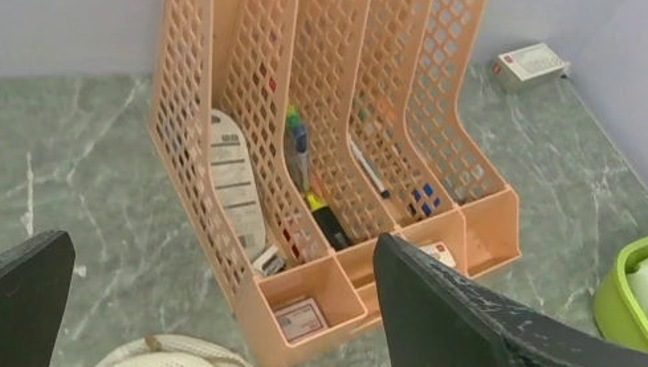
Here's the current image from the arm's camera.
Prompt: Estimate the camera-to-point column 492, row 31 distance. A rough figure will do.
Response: 0.90 m

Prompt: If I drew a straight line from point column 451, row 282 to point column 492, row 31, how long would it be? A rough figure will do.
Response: 0.86 m

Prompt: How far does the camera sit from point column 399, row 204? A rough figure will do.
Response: 0.70 m

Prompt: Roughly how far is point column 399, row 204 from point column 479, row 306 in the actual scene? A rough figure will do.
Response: 0.61 m

